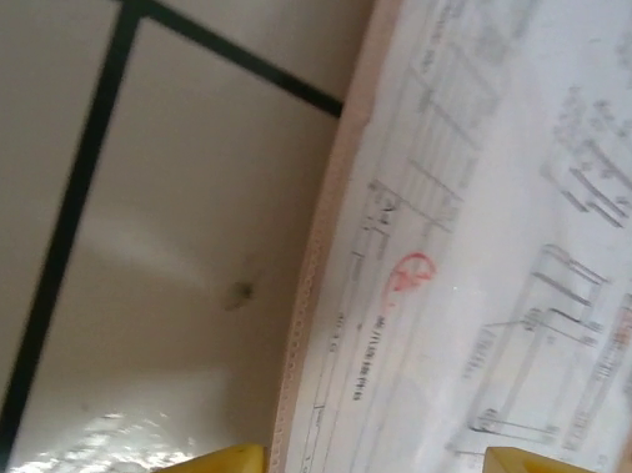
Q: If this image were displayed mirrored, would the unreadable red stamp show up on the right or left half?
A: Left.
Q: If someone accidentally deleted half the image and the unreadable red stamp survived, which half went, left or right?
A: Left.
